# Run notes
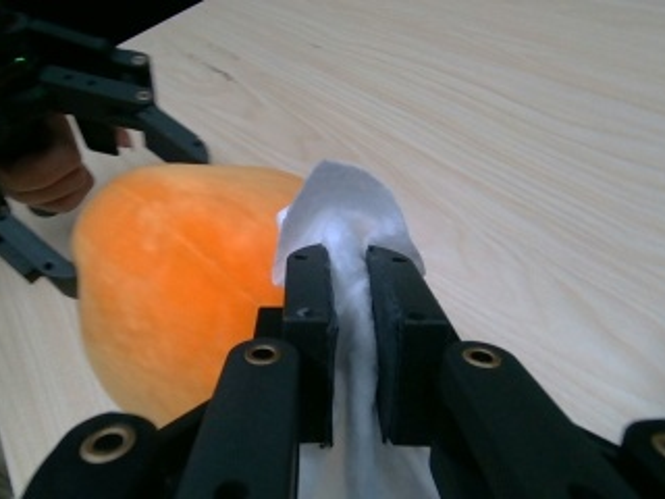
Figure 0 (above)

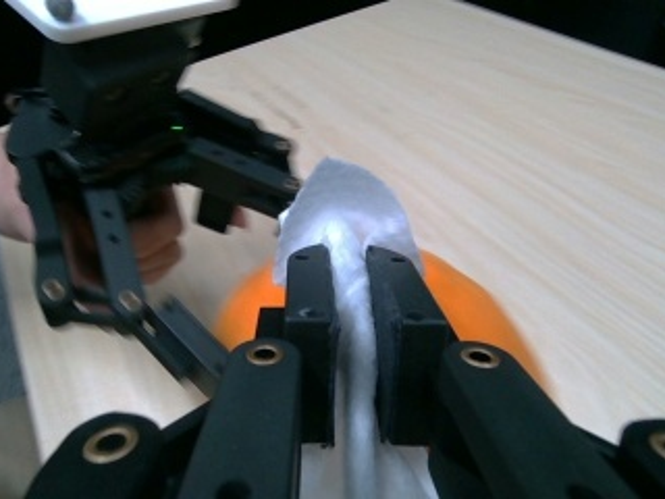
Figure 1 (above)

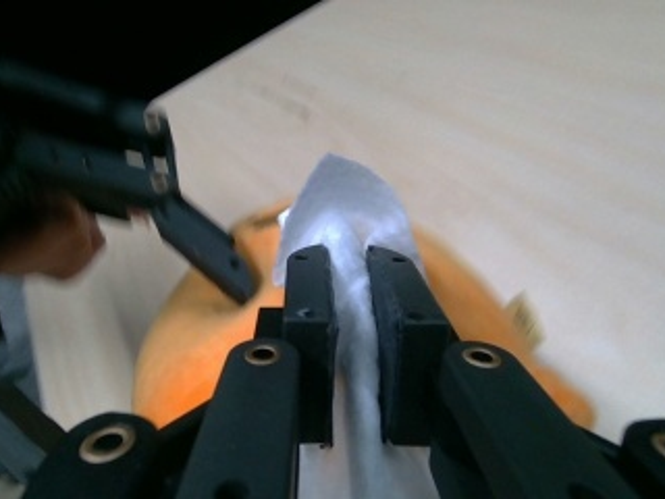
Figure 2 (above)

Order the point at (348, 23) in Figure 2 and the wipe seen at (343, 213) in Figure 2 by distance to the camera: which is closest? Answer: Pretty sure it's the wipe seen at (343, 213) in Figure 2.
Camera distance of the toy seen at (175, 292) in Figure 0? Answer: I'd say 103 mm.
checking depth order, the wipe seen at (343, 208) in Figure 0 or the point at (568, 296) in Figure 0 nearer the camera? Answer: The wipe seen at (343, 208) in Figure 0 is closest.
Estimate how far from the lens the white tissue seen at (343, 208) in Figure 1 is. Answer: The camera is 130 mm from the white tissue seen at (343, 208) in Figure 1.
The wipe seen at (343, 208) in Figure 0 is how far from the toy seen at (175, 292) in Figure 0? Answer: About 49 mm.
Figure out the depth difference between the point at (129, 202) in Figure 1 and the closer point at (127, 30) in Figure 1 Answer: It's 28 mm farther away.
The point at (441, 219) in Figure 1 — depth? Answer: Maybe 323 mm.
